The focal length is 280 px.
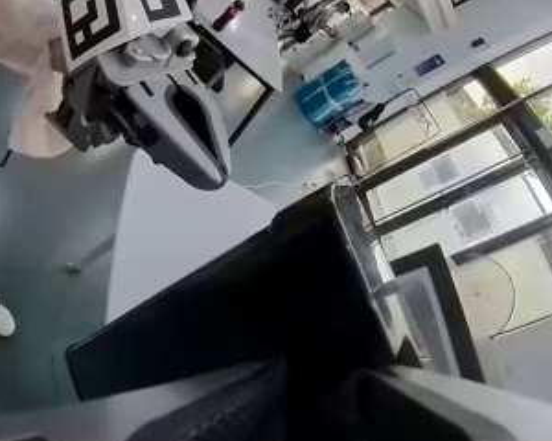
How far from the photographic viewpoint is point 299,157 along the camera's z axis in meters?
3.114

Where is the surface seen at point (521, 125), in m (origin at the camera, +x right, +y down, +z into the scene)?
(3.031, -1.253, 2.562)

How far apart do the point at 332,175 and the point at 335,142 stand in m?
1.003

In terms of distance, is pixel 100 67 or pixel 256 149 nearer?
pixel 100 67

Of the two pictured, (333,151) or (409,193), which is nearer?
(409,193)

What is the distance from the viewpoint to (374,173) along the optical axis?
3892mm

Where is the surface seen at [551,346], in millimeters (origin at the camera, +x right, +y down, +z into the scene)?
(2603, 1249, 1729)

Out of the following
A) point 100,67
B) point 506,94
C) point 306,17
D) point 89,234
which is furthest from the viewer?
point 306,17

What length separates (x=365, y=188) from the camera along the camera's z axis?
3969 mm

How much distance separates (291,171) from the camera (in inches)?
111.93

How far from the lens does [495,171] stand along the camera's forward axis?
2711 millimetres

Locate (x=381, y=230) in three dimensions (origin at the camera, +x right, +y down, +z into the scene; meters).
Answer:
(1.449, 0.138, 3.633)

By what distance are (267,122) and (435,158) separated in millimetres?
2277

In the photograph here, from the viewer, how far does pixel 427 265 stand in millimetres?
269

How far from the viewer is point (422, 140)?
3.504 m

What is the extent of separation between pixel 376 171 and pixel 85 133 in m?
4.052

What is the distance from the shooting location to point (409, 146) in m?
3.628

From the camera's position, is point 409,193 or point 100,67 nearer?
point 100,67

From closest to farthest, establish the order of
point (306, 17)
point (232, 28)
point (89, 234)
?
1. point (89, 234)
2. point (232, 28)
3. point (306, 17)

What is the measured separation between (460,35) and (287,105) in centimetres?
291.2

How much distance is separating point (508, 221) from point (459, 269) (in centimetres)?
82.8

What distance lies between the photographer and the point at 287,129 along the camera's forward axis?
10.562 feet

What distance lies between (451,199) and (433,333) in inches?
136.78
